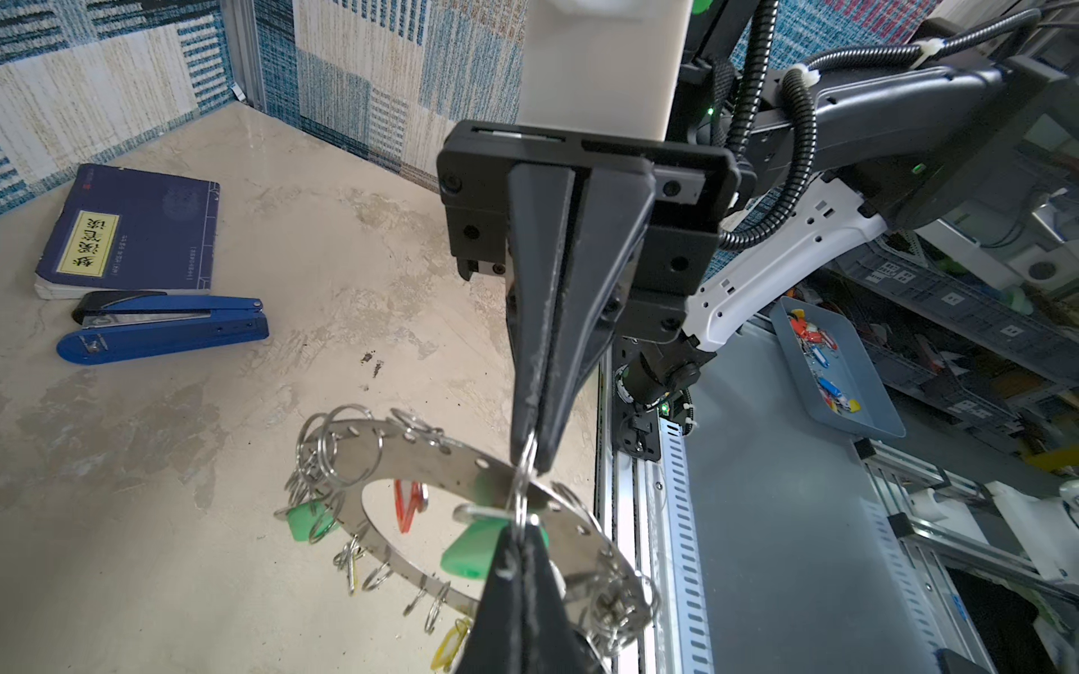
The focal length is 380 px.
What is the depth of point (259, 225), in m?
0.514
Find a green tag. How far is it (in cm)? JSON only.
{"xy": [470, 569], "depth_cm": 11.7}
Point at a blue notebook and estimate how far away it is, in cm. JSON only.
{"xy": [136, 226], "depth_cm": 43.5}
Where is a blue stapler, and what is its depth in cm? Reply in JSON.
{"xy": [136, 324], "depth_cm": 35.9}
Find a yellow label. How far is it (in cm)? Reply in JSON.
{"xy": [84, 258], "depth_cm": 38.8}
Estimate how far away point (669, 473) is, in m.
0.509
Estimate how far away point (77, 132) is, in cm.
46.9
